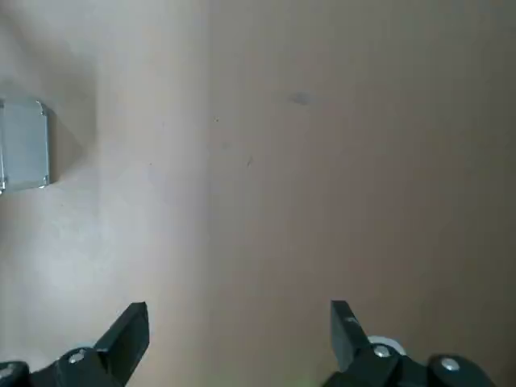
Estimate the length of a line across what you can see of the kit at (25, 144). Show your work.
Actual span ≈ 15.7 cm
Endpoints: (25, 97), (25, 189)
Apparent span = 189 - 97 = 92 px
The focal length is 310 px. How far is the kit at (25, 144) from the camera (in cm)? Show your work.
Depth = focal length · actual span / apparent span = 310 · 15.7 / 92 = 52.9 cm
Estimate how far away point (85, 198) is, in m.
0.62
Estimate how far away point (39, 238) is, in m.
0.63
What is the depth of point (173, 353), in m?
0.66
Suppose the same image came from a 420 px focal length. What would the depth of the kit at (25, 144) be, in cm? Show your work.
Depth = focal length · actual span / apparent span = 420 · 15.7 / 92 = 71.7 cm
